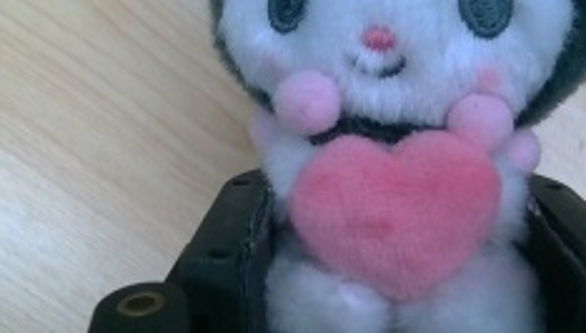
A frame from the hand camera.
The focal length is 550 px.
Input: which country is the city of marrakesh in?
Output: marrakesh is in morocco.
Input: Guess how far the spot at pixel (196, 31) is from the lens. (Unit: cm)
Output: around 17.8cm
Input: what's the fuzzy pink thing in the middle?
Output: a plush heart
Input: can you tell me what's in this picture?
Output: a black and white plush character with a pink heart on its front sits between the dark jaws of a gripper, above a light wood-look surface.
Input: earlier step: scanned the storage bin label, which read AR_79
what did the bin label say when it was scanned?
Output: AR_79
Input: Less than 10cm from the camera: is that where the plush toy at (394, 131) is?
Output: yes
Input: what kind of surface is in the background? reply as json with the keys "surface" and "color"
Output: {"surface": "wood-grain surface", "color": "light tan"}
